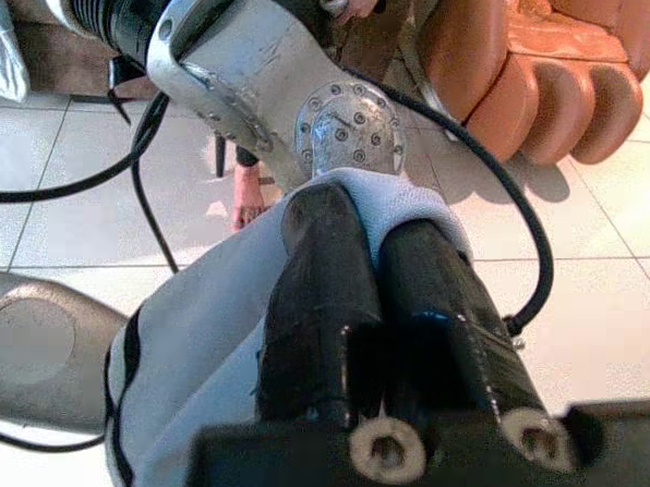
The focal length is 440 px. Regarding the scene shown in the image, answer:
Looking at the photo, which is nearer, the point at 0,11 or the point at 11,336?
the point at 11,336

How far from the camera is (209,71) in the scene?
170 mm

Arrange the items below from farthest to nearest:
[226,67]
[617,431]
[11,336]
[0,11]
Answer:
1. [0,11]
2. [11,336]
3. [226,67]
4. [617,431]

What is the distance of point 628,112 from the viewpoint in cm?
108.7

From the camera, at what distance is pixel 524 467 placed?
6.1 cm

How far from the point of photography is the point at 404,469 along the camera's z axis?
0.205 ft

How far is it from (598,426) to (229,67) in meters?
0.164

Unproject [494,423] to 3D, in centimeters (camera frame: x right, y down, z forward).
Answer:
(2.5, 2.7, 6.4)

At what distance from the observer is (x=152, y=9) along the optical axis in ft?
0.577

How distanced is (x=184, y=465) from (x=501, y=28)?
1.194m

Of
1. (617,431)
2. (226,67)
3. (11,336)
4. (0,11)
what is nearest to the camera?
(617,431)

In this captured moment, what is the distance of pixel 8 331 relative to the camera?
0.258 m

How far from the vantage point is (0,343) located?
256 mm

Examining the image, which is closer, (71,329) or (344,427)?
(344,427)

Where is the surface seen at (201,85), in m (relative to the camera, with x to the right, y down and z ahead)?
(-0.050, -0.064, 0.174)

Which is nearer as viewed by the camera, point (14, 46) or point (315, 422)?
point (315, 422)

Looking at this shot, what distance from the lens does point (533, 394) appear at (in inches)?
2.87

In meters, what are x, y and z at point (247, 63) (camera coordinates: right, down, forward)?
(-0.031, -0.071, 0.171)

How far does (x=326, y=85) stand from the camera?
178mm

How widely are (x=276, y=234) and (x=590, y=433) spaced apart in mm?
68

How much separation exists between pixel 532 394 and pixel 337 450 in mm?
34

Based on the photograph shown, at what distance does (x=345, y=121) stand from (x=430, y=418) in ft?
0.421

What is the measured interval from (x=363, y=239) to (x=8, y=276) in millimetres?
287
